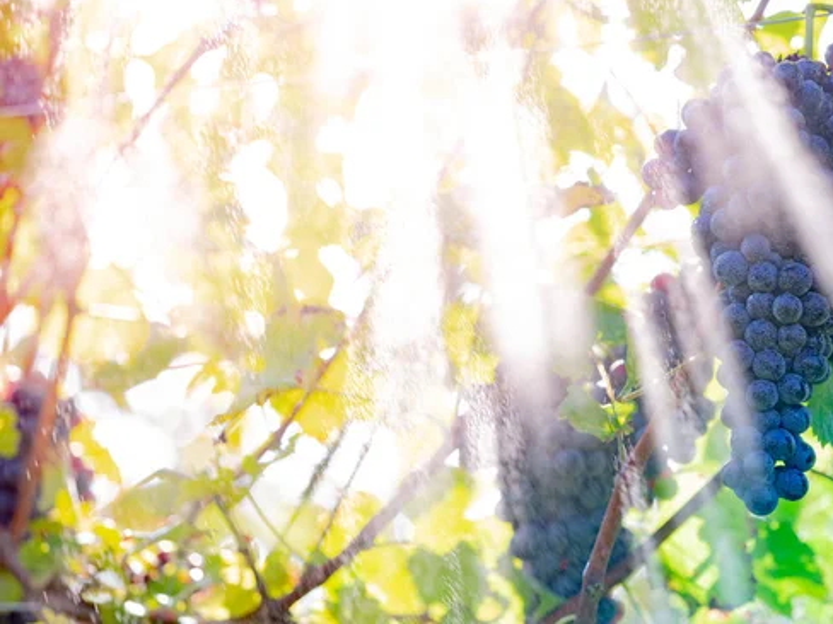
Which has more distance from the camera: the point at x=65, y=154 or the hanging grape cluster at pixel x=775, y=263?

The point at x=65, y=154.

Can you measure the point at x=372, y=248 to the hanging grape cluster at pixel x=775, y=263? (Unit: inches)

Roughly 10.2 in.

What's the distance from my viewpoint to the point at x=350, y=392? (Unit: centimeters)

Roughly 75.8 cm.

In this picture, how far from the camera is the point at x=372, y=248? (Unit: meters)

Roughly 0.797 m.

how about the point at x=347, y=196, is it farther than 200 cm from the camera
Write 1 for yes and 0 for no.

0

